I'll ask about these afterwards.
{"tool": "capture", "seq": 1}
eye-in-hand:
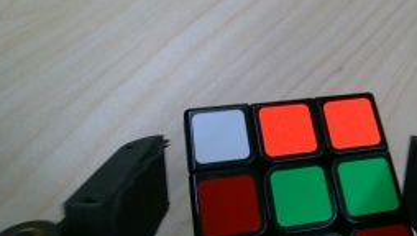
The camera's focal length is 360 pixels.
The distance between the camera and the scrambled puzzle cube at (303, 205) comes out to 8.9 centimetres.
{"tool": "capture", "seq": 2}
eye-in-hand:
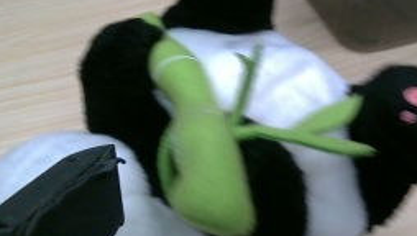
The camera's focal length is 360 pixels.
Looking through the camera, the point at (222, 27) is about 17.0 centimetres away.
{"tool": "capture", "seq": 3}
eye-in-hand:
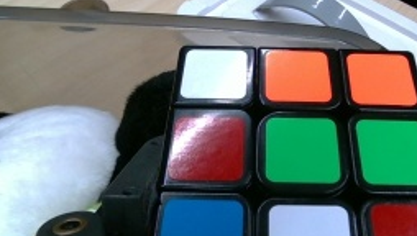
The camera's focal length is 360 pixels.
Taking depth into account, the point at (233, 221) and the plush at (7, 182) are 9.7 centimetres apart.
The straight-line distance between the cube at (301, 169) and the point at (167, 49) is 11.1 centimetres.
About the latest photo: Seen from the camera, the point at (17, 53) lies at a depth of 18.5 centimetres.
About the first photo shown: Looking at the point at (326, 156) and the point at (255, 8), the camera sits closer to the point at (326, 156).
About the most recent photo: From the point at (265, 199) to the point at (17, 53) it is 15.8 centimetres.
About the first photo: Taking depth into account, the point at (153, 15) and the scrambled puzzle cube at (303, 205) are 13.1 centimetres apart.
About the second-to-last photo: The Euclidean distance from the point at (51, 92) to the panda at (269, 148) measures 23.4 centimetres.
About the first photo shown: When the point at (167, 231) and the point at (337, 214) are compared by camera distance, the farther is the point at (167, 231).
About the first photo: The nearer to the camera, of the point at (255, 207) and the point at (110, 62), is the point at (255, 207).
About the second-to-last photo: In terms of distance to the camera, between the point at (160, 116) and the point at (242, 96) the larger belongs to the point at (160, 116).
